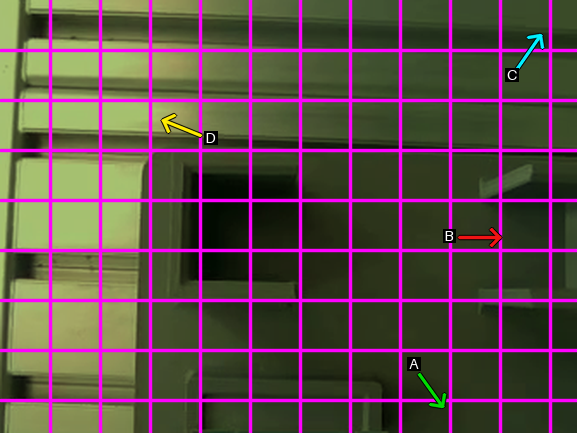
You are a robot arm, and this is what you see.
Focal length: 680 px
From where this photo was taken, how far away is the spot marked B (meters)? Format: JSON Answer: {"answer_m": 0.219}
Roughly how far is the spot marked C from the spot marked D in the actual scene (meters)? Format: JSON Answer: {"answer_m": 0.128}
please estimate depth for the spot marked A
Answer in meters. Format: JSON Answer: {"answer_m": 0.213}
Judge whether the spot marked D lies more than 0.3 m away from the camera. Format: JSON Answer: {"answer": false}
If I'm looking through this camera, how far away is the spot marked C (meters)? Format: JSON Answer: {"answer_m": 0.234}
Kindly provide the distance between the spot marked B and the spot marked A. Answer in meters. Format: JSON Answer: {"answer_m": 0.056}
